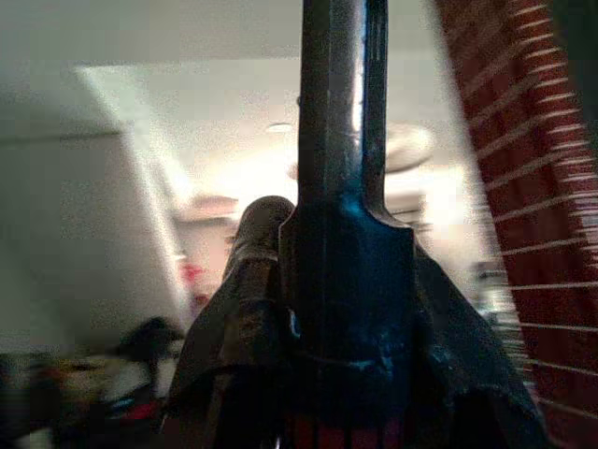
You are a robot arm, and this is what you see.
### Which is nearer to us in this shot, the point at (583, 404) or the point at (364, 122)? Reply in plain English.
the point at (364, 122)

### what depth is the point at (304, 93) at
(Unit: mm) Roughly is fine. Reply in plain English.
It's 67 mm away.

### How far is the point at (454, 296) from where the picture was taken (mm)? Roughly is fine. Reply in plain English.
65 mm.

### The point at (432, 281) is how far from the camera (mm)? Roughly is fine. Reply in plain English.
It's 66 mm away.

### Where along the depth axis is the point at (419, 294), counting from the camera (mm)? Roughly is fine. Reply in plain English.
Around 63 mm.

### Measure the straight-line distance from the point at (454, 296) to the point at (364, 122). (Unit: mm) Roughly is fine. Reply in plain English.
33 mm

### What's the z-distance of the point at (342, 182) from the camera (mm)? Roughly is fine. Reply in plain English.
That's 60 mm.

